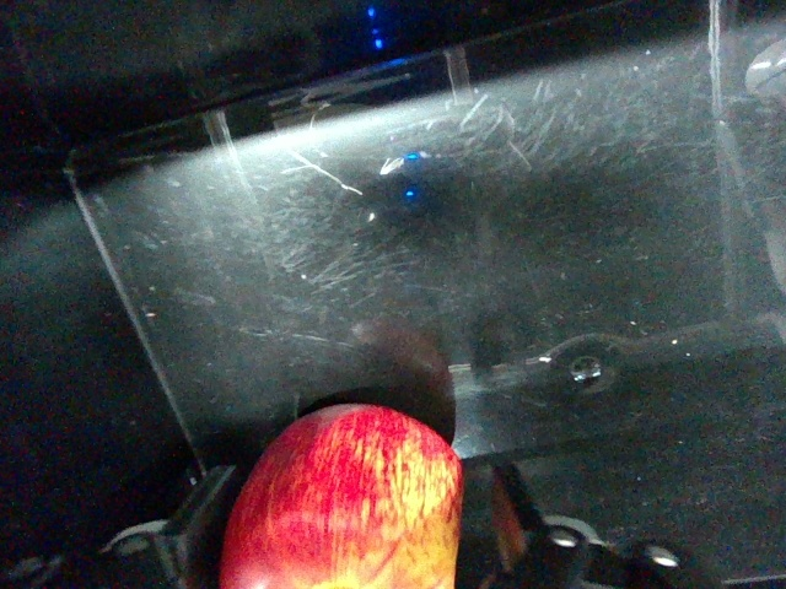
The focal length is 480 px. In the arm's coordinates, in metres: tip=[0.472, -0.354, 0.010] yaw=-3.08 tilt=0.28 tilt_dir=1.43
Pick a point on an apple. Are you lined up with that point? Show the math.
Apple: at (350, 509)
Going straight down, the gripper lands at: (371, 450)
Error right in the picture ≈ 0.000 m
Error up in the picture ≈ 0.023 m (measured in the arm's xy plane; from this camera angle, the point appears below the landing spot)
Picture right, in the arm's axes = (cos(yaw), sin(yaw)) = (cos(-3.08), sin(-3.08)) = (-0.998, -0.062)
Picture up, in the arm's axes = (-sin(yaw), cos(yaw)) = (0.062, -0.998)
Move = error right * picture right + error up * picture up = 0.000 * (-0.998, -0.062) + 0.023 * (0.062, -0.998) = (0.001, -0.023) m
Target = tip + move = (0.472, -0.354) + (0.001, -0.023) = (0.473, -0.377) m
Length of the move = sqrt(0.001^2 + (-0.023)^2) = 0.023 m
Lined up (within 0.02 m)? 0.023 >= 0.02, so no
